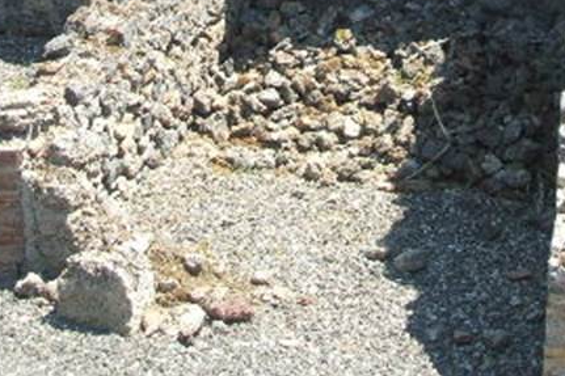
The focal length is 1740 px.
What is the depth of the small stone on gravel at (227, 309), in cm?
741.8
